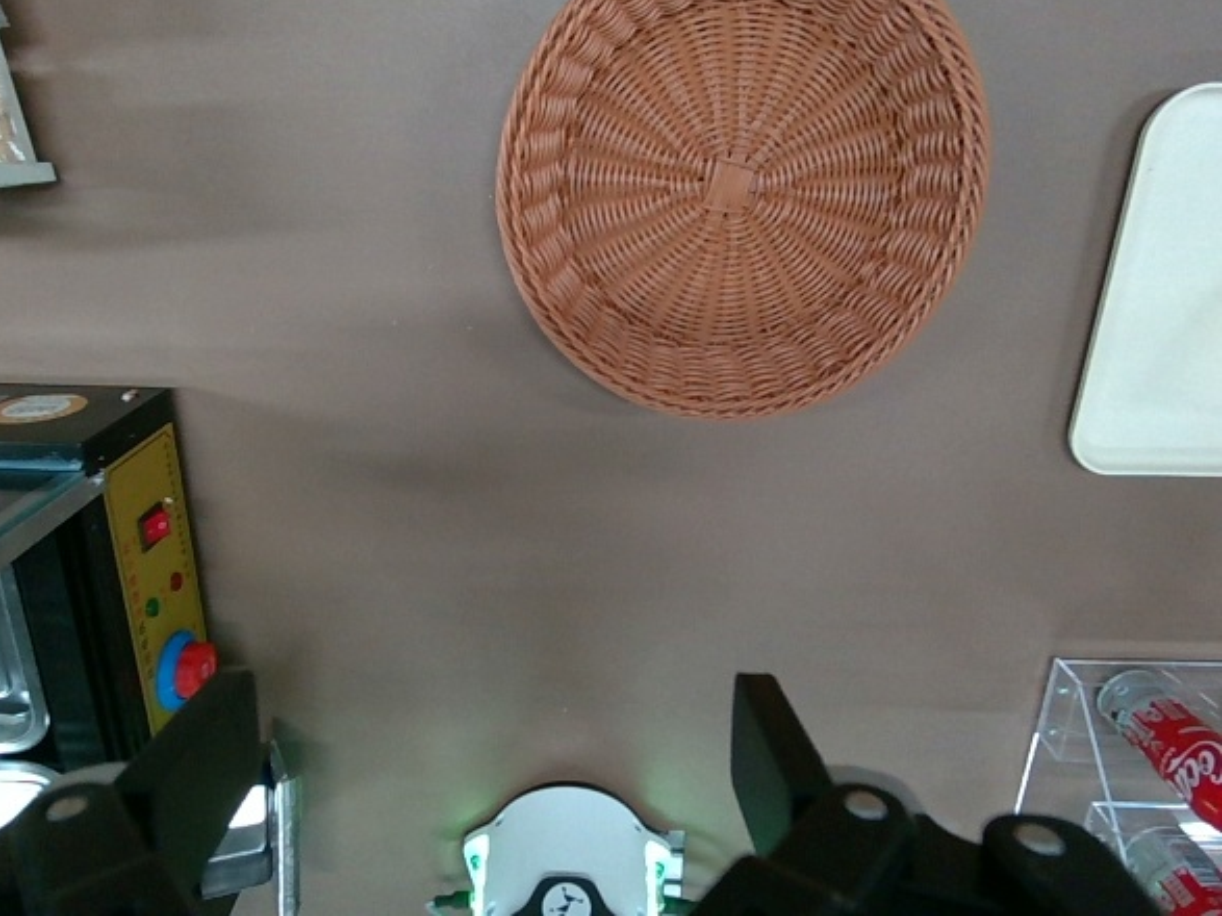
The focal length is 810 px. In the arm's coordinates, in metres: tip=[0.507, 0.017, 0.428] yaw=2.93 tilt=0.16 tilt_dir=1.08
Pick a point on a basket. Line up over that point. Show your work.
Basket: pixel (742, 169)
Where the gripper would land: (564, 322)
Offset right in the picture ~ 0.115 m
Offset up in the picture ~ 0.093 m
Picture right, in the arm's axes = (cos(yaw), sin(yaw)) = (cos(2.93), sin(2.93)) = (-0.978, 0.210)
Picture up, in the arm's axes = (-sin(yaw), cos(yaw)) = (-0.210, -0.978)
Move = offset right * picture right + offset up * picture up = 0.115 * (-0.978, 0.210) + 0.093 * (-0.210, -0.978) = (-0.132, -0.067) m
New position = tip + move = (0.507, 0.017) + (-0.132, -0.067) = (0.375, -0.050) m
Distance to move = sqrt((-0.132)**2 + (-0.067)**2) = 0.148 m
Lined up already (within 0.02 m)? 0.148 >= 0.02, so no
